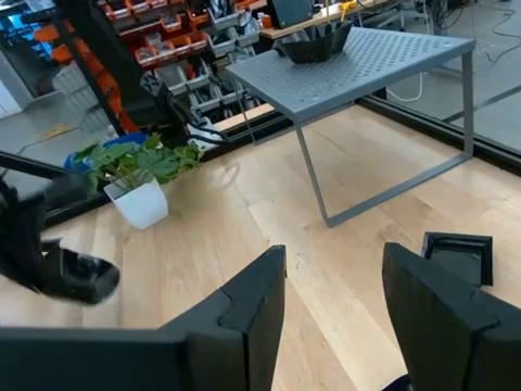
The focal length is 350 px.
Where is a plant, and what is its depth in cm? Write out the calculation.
Position in the image: (119, 163)
Edges: (136, 143), (142, 184)
Size in the image = sqrt((142 - 136)**2 + (184 - 143)**2) = 41 px
Actual size ~ 6.1 cm
Depth = focal length * actual size / size in the image = 350 * 6.1 / 41 = 52.1 cm
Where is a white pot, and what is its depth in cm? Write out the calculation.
Position in the image: (141, 204)
Edges: (119, 211), (159, 185)
Size in the image = sqrt((159 - 119)**2 + (211 - 185)**2) = 48 px
Actual size ~ 6.6 cm
Depth = focal length * actual size / size in the image = 350 * 6.6 / 48 = 48.1 cm
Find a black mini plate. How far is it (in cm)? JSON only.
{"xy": [462, 251], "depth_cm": 34.4}
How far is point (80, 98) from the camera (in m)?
2.418
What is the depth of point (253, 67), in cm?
54.9
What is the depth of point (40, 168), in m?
0.574
